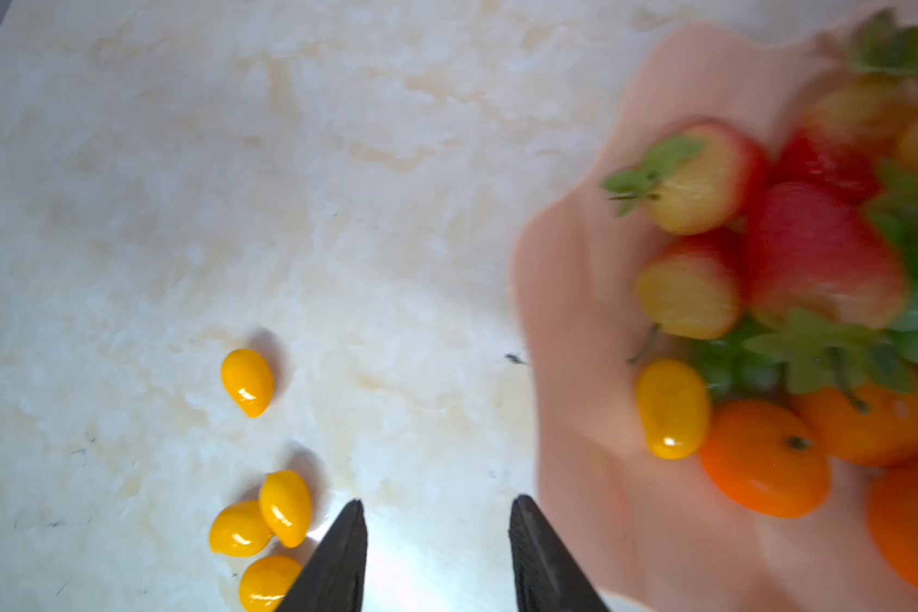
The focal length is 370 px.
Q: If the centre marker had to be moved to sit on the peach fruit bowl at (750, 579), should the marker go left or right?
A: Right.
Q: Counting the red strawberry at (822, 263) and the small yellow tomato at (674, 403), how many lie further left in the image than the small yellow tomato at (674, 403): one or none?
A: None.
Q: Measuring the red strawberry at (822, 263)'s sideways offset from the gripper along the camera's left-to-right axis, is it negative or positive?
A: Positive.
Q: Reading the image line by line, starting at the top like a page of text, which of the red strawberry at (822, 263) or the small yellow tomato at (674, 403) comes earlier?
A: The red strawberry.
